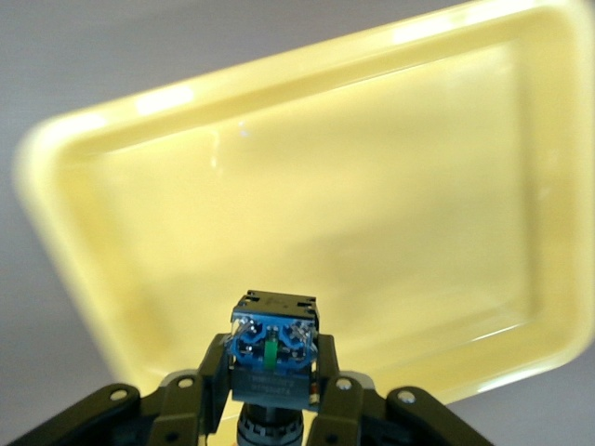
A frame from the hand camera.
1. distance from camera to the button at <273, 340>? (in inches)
Around 5.3 in.
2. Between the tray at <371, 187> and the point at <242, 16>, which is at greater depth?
The tray at <371, 187>.
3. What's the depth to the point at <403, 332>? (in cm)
Around 28.4 cm.
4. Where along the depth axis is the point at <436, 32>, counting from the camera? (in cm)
Around 20.7 cm.
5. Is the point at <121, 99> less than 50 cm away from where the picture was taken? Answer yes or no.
Yes.
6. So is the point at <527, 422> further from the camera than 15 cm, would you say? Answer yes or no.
Yes.
